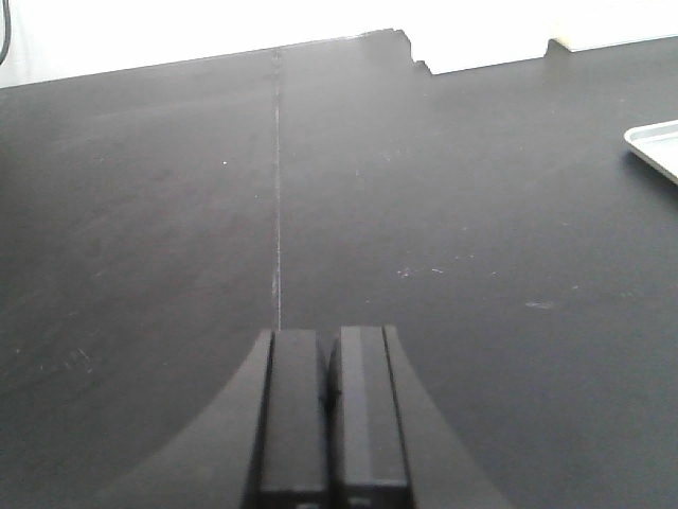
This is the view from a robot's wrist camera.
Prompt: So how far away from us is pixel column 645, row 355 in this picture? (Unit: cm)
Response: about 26.1 centimetres

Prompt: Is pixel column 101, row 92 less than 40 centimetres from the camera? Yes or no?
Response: no

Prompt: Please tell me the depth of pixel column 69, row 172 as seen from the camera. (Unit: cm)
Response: about 51.2 centimetres

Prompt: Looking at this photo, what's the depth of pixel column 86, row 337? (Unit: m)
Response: about 0.321 metres

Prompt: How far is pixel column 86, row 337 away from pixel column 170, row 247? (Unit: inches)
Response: about 3.6 inches

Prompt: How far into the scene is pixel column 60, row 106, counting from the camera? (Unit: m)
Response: about 0.665 metres

